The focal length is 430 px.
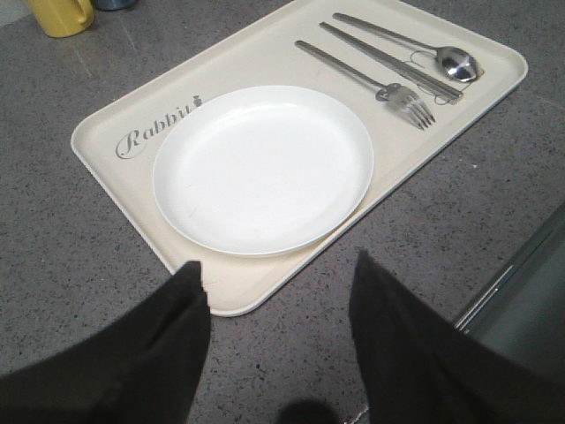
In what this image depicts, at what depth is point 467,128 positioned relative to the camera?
0.379 metres

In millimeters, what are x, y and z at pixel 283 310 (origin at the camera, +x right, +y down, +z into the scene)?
(0, 81, 299)

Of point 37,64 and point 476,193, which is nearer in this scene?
point 476,193

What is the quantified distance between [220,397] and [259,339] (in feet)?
0.136

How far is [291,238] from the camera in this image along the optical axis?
0.327m

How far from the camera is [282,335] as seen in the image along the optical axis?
28.8 centimetres

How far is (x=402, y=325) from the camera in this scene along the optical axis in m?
0.087

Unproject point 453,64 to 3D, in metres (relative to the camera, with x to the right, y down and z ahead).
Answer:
(0.166, -0.124, 0.425)

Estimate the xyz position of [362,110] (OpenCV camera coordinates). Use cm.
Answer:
(7.4, -7.6, 40.6)

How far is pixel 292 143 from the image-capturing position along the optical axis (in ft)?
1.271

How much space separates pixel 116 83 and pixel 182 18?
12.9 centimetres

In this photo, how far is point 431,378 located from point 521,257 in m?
0.271

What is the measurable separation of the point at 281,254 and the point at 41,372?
0.253 metres

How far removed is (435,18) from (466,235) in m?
0.269

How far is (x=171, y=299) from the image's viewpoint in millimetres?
92

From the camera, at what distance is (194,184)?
1.220 ft

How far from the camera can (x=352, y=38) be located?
47.1 cm

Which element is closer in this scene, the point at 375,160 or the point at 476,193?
the point at 476,193

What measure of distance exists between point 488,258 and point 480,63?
21.7cm

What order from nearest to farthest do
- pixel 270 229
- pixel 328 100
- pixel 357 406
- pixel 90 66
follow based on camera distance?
pixel 357 406 → pixel 270 229 → pixel 328 100 → pixel 90 66

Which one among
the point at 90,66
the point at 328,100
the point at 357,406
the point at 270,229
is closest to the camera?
the point at 357,406

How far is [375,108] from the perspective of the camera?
40.5 centimetres

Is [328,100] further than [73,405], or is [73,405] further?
[328,100]
